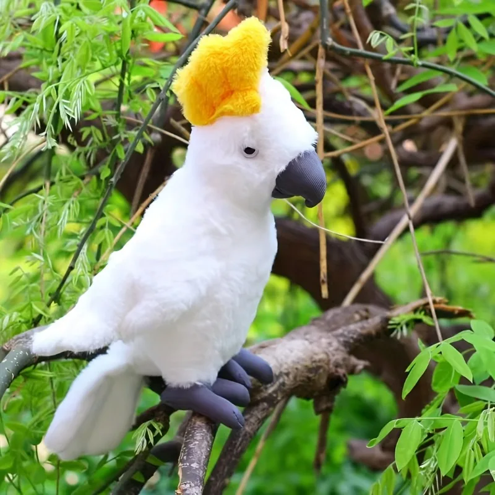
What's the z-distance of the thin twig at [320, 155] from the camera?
approx. 66.6 centimeters
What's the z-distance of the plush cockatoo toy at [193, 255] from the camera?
approx. 55.7 centimeters
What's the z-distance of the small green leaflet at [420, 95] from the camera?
approx. 71.3 centimeters
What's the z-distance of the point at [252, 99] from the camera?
approx. 54.5 centimeters
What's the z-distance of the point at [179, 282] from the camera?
approx. 55.3 centimeters
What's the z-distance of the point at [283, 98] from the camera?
approx. 55.9 centimeters
